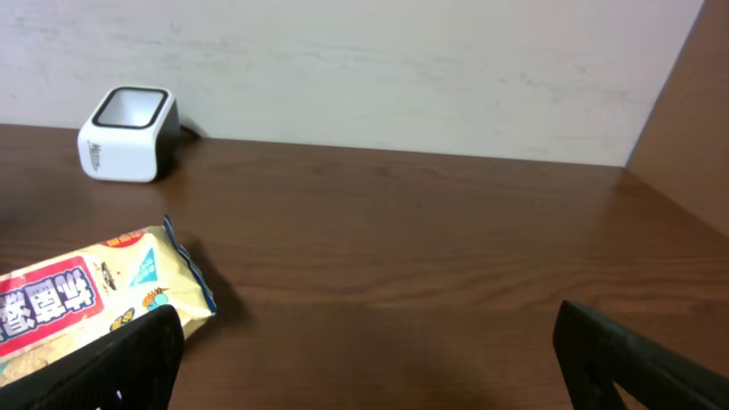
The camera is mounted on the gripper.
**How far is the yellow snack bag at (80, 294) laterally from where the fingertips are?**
left 17.8 centimetres

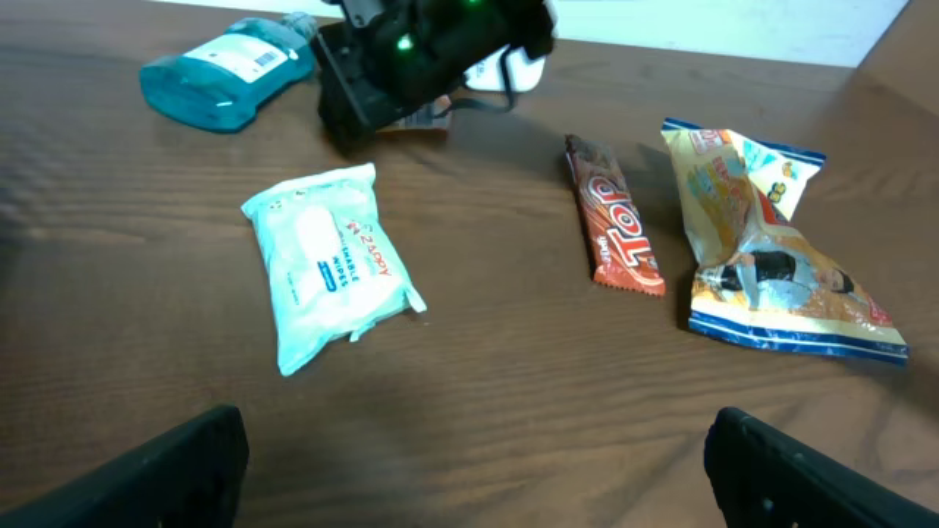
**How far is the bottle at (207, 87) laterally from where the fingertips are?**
left 19.1 centimetres

